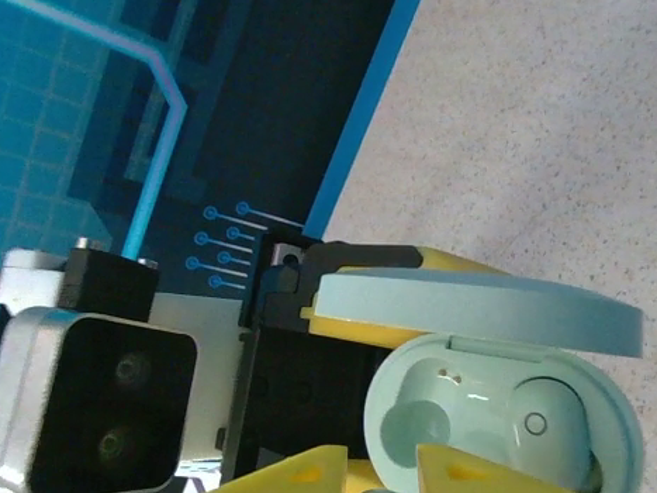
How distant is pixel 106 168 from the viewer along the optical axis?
67.5 centimetres

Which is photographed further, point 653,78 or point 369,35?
point 369,35

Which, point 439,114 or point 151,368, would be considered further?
point 439,114

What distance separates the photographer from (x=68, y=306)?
0.479 feet

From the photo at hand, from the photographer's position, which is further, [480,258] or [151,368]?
[480,258]

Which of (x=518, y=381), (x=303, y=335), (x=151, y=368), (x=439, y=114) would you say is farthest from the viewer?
(x=439, y=114)

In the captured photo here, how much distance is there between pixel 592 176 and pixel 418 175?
0.21 m

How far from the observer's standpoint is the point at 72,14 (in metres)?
0.61

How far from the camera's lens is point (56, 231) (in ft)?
2.22

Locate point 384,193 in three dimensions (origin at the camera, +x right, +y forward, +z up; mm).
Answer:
(67, 645, 61)

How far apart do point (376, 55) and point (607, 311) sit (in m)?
0.71

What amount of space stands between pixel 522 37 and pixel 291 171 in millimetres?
362

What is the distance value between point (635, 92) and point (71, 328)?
1.392 ft

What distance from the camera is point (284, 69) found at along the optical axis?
72.2 centimetres

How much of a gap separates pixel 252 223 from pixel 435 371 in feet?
2.19

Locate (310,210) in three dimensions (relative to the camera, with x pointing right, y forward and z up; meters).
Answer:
(-0.025, 0.808, 0.051)

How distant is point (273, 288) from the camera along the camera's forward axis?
18.0 cm

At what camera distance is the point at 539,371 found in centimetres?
11.1

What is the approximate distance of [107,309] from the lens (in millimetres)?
152

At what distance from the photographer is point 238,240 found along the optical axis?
77.8 centimetres

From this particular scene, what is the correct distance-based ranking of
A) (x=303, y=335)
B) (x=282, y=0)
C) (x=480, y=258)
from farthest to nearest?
(x=282, y=0), (x=480, y=258), (x=303, y=335)

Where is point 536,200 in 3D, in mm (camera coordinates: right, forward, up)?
(178, 458, 39)
